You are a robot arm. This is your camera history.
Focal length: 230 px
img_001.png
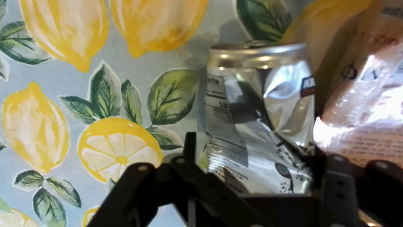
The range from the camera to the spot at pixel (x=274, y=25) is 16cm.
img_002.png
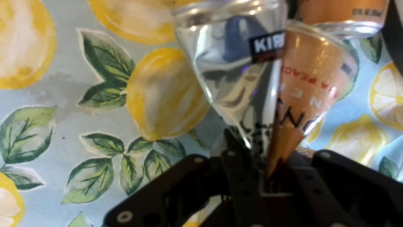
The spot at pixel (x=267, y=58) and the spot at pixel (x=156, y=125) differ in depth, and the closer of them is the spot at pixel (x=267, y=58).
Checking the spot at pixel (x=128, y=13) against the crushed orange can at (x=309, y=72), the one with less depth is the crushed orange can at (x=309, y=72).
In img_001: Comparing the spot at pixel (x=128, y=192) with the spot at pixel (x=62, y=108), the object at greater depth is the spot at pixel (x=62, y=108).
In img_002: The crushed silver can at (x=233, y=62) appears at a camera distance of 12cm.
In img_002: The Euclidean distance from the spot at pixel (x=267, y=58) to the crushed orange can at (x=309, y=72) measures 2cm.
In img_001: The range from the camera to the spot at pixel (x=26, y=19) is 18cm.
